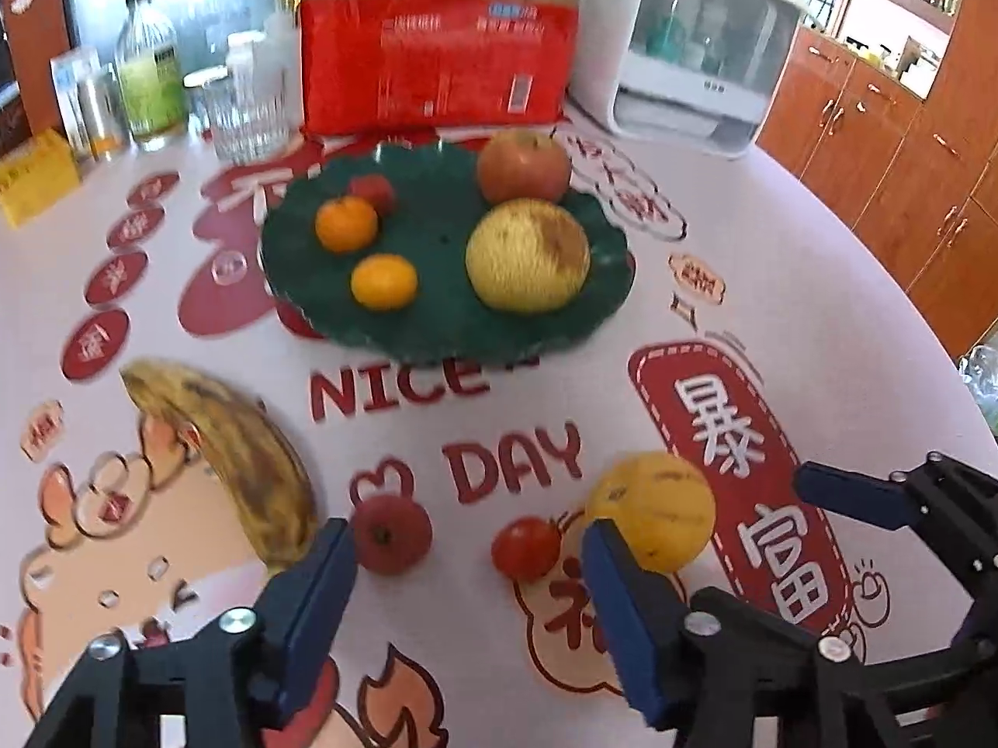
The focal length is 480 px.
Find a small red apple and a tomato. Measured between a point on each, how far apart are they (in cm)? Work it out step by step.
Small red apple: pixel (391, 533), depth ≈ 17.4 cm
Tomato: pixel (525, 548), depth ≈ 18.2 cm
Difference across the image ≈ 5.2 cm
Depth difference = 18.2 − 17.4 = 0.8 cm
Total distance = √(difference across the image² + depth difference²) = √(5.2² + 0.8²) = 5.3 cm
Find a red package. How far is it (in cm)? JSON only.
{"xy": [436, 70], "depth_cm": 37.0}
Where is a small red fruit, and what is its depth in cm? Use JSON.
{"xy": [374, 192], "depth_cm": 30.0}
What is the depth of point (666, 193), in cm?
41.4
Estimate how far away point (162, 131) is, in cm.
38.9
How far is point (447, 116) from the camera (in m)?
0.419
